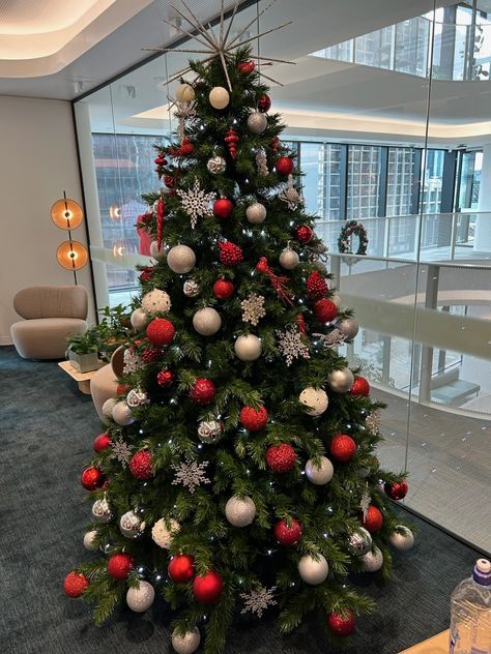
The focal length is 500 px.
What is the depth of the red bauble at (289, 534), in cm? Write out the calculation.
Edges: (274, 532), (301, 532)
Actual size: about 10.2 cm
Size in pixels = 301 - 274 = 27 px
Depth = focal length * actual size / size in pixels = 500 * 10.2 / 27 = 188.9 cm
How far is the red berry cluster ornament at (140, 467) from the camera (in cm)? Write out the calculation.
Edges: (141, 449), (141, 480)
Actual size: about 11.9 cm
Size in pixels = 480 - 449 = 31 px
Depth = focal length * actual size / size in pixels = 500 * 11.9 / 31 = 191.9 cm
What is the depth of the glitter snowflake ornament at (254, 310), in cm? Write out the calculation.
Edges: (253, 293), (253, 326)
Actual size: about 12.6 cm
Size in pixels = 326 - 293 = 33 px
Depth = focal length * actual size / size in pixels = 500 * 12.6 / 33 = 190.9 cm
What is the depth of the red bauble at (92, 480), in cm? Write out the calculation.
Edges: (92, 466), (92, 491)
Actual size: about 11.6 cm
Size in pixels = 491 - 466 = 25 px
Depth = focal length * actual size / size in pixels = 500 * 11.6 / 25 = 232.0 cm
